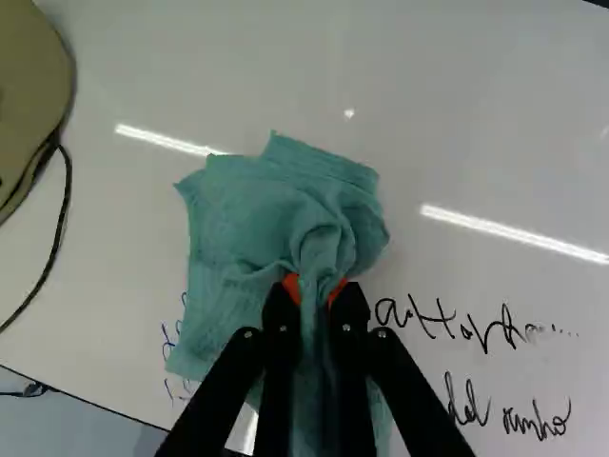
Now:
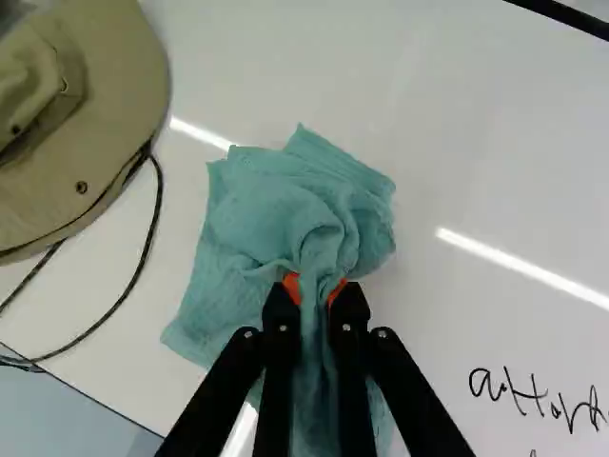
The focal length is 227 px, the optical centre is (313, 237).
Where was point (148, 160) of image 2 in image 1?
[56, 150]
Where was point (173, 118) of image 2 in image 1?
[77, 108]
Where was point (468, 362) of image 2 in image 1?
[374, 293]
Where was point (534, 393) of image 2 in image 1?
[442, 315]
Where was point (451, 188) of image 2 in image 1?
[348, 135]
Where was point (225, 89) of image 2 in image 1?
[124, 72]
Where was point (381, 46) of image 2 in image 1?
[272, 9]
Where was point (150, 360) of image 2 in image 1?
[72, 334]
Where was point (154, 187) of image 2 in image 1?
[63, 174]
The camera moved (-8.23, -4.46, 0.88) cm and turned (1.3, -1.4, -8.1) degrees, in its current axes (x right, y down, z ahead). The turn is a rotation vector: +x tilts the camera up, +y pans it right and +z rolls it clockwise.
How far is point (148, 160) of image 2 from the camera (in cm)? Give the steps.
In image 1: (56, 150)
Lens distortion: too large to triangulate
Depth by eye ≈ 23.1 cm
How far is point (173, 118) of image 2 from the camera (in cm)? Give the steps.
In image 1: (77, 108)
Lens distortion: too large to triangulate
Depth by eye ≈ 24.2 cm
